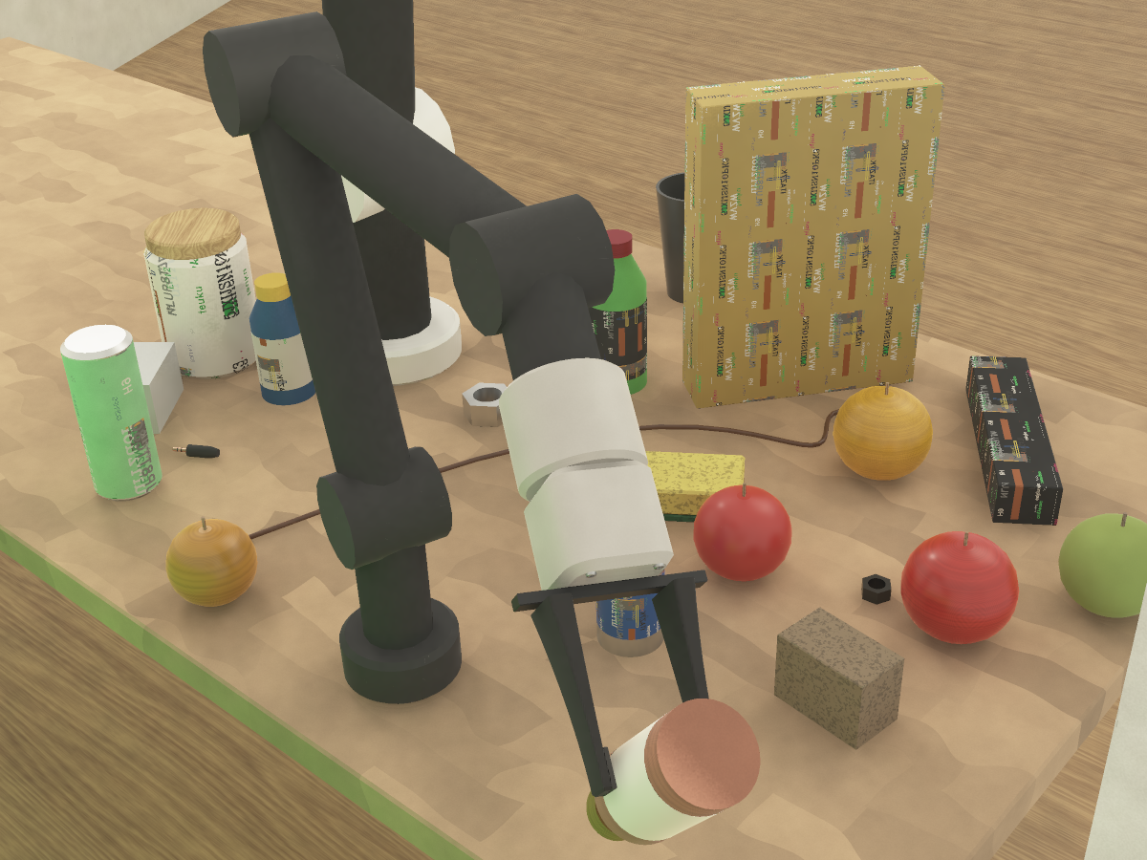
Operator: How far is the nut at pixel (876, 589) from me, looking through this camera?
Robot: 1003 millimetres from the camera.
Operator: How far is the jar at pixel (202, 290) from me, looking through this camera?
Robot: 1253 millimetres from the camera.
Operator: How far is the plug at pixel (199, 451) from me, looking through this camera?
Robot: 1186 millimetres from the camera.
